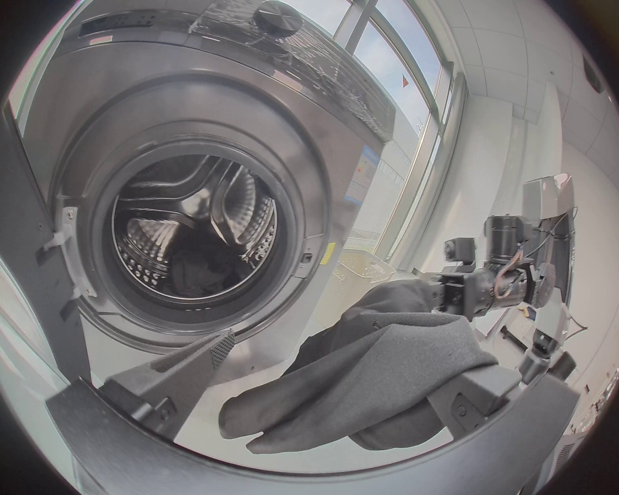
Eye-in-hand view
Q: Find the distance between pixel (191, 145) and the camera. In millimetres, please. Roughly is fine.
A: From the viewpoint of this photo, pixel (191, 145) is 142 mm away.
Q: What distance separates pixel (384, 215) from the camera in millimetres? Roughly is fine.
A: The image puts pixel (384, 215) at a depth of 1742 mm.
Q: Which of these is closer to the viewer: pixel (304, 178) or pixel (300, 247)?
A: Comparing pixel (304, 178) and pixel (300, 247), the smaller distance from the camera belongs to pixel (304, 178).
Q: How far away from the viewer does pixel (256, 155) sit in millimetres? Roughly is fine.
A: Pixel (256, 155) has a depth from the camera of 191 mm.
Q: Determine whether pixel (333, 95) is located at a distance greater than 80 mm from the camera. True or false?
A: True
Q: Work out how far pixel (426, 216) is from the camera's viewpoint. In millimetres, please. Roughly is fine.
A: In camera coordinates, pixel (426, 216) has a depth of 1815 mm.
